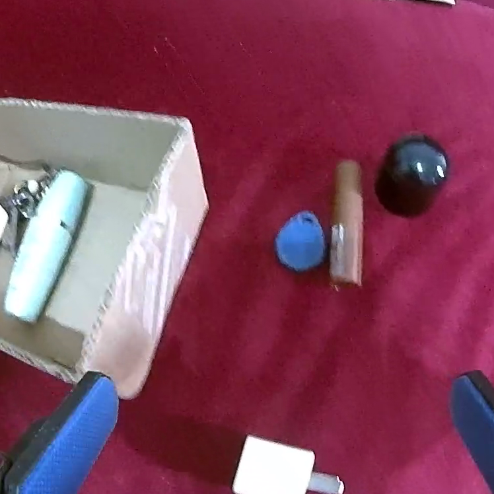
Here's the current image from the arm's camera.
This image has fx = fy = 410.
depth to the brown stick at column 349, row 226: 214 millimeters
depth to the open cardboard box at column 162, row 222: 167 millimeters
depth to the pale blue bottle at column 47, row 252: 192 millimeters
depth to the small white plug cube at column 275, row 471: 155 millimeters
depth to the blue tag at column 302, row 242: 223 millimeters
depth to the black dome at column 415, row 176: 207 millimeters
